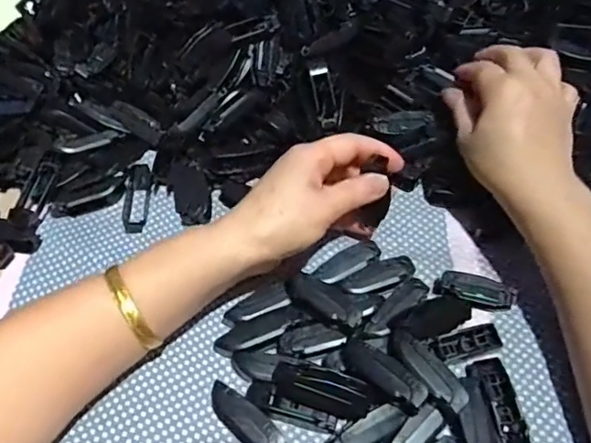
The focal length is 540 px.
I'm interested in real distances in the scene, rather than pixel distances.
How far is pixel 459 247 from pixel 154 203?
23.0cm

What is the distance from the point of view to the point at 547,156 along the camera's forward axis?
0.34 meters

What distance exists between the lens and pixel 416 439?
0.30 m

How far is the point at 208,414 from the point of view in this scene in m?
0.33

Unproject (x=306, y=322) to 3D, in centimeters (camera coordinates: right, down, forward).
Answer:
(0.7, 6.4, 34.4)

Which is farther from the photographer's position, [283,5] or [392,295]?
[283,5]

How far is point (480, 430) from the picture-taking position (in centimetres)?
30.5

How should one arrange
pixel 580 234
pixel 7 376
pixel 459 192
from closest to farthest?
pixel 7 376 < pixel 580 234 < pixel 459 192

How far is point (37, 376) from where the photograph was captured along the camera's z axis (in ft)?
0.92

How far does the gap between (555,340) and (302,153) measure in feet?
0.65

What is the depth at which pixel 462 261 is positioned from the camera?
0.38 meters

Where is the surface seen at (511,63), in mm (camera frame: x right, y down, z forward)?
(152, -111, 380)

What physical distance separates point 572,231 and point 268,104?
229 millimetres

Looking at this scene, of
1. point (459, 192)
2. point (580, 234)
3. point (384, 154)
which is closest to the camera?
point (580, 234)

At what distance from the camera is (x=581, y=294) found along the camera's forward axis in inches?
12.59

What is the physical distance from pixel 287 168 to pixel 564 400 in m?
0.22

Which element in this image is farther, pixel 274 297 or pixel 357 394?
pixel 274 297

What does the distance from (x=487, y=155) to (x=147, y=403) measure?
0.869 feet

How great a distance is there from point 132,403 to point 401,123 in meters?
0.27

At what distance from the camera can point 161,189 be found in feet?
1.37

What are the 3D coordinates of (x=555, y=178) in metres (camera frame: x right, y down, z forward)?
(0.161, -0.026, 0.335)

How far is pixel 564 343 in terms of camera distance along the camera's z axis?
0.33m
